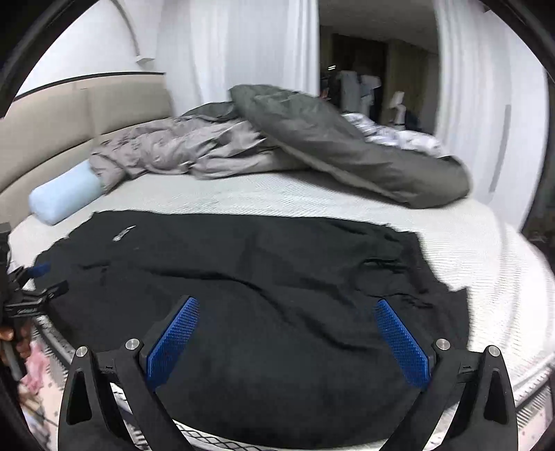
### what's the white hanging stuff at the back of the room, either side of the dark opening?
Those look like white curtains.

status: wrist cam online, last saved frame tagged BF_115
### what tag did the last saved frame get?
The last saved frame was tagged BF_115.

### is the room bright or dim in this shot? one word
Bright

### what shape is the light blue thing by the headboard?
roughly cylindrical

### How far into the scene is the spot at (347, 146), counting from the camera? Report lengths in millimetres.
~568 millimetres.

